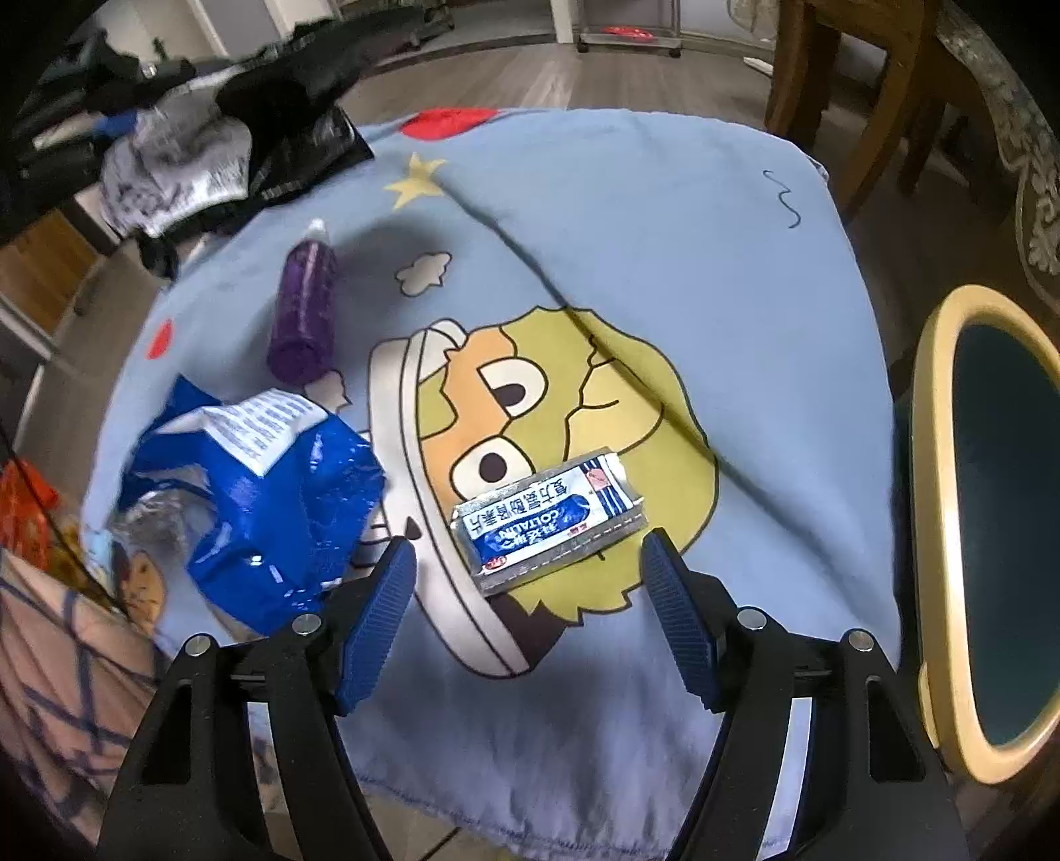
### How much length does the medicine packet at (550, 520) have?
1. 5.6 centimeters
2. 1.4 centimeters
3. 2.8 centimeters
4. 0.7 centimeters
1

### the medicine packet at (550, 520), width
1. 5.5 centimeters
2. 1.7 centimeters
3. 3.0 centimeters
4. 0.9 centimeters
3

### Depth-wise, which is further back, the blue wrapper at (265, 491) or the medicine packet at (550, 520)?
1. the blue wrapper
2. the medicine packet
2

### Looking at this photo, what's the depth of the blanket at (663, 219)?
1. 17.5 centimeters
2. 33.3 centimeters
1

